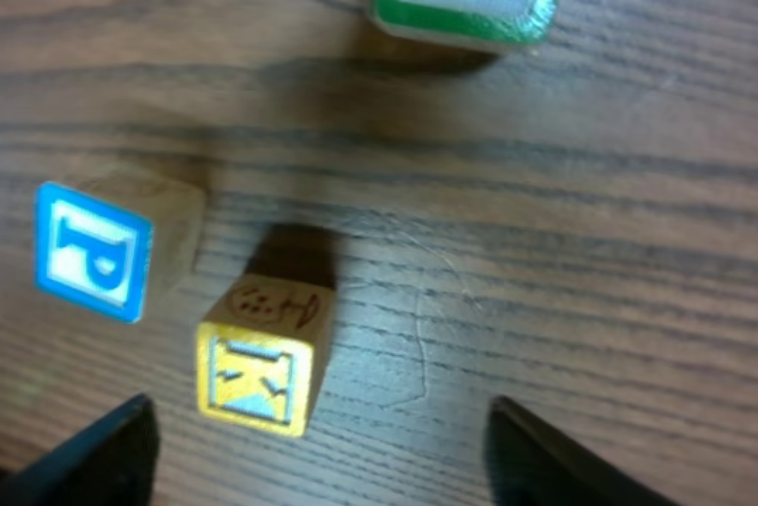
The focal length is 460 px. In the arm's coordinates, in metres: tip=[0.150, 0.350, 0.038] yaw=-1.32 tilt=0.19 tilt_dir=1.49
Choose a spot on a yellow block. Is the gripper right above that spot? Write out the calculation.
Yellow block: at (264, 330)
Spot straight below the gripper: (347, 314)
Error right in the image ~ -0.017 m
Error up in the image ~ 0.010 m, after correcting for the viewing angle (in raw pixels, the point is below the landing spot)
Image right, in the arm's axes = (cos(yaw), sin(yaw)) = (cos(-1.32), sin(-1.32)) = (0.248, -0.969)
Image up, in the arm's axes = (-sin(yaw), cos(yaw)) = (0.969, 0.248)
Move = error right * image right + error up * image up = -0.017 * (0.248, -0.969) + 0.010 * (0.969, 0.248) = (0.005, 0.019) m
Target = tip + move = (0.150, 0.350) + (0.005, 0.019) = (0.155, 0.369) m
Length of the move = sqrt(0.005**2 + 0.019**2) = 0.01965 m
Lined up (within 0.02 m)? 0.01965 < 0.02, so yes
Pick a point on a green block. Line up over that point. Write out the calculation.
Green block: at (497, 26)
Spot straight below the gripper: (347, 314)
Error right in the image ~ 0.028 m
Error up in the image ~ 0.074 m
Image right, in the arm's axes = (cos(yaw), sin(yaw)) = (cos(-1.32), sin(-1.32)) = (0.248, -0.969)
Image up, in the arm's axes = (-sin(yaw), cos(yaw)) = (0.969, 0.248)
Move = error right * image right + error up * image up = 0.028 * (0.248, -0.969) + 0.074 * (0.969, 0.248) = (0.079, -0.009) m
Target = tip + move = (0.150, 0.350) + (0.079, -0.009) = (0.229, 0.341) m
Length of the move = sqrt(0.079**2 + (-0.009)**2) = 0.080 m
Lined up before the move (within 0.02 m)? 0.080 >= 0.02, so no
